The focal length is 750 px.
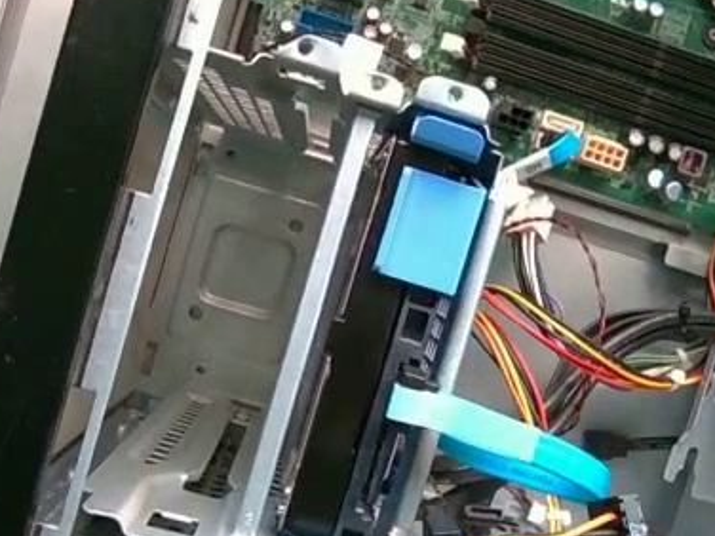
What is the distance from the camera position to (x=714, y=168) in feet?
1.057

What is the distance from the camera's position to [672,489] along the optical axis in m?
0.340

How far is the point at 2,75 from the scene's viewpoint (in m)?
0.326

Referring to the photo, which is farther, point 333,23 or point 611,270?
point 611,270

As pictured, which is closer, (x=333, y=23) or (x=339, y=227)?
(x=339, y=227)

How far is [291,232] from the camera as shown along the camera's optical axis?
1.077 feet

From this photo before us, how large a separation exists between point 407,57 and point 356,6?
0.096ft

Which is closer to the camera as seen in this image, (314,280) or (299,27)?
(314,280)

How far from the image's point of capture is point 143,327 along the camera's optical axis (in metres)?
0.313

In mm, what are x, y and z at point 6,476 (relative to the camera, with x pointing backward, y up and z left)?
(-158, -43, 73)

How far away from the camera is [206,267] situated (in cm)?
32.8

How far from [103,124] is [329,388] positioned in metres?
0.078

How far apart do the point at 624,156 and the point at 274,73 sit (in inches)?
7.01

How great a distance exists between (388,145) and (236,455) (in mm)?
127

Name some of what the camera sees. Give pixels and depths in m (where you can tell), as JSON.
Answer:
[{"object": "disk", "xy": [369, 394], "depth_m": 0.182}, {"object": "metal drive cage", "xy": [198, 394], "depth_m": 0.324}, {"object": "flat blue data cable", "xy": [493, 438]}]

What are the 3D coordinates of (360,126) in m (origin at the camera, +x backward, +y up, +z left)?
(-0.178, 0.033, -0.001)

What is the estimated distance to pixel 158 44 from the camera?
0.157m

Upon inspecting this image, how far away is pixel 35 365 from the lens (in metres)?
0.158
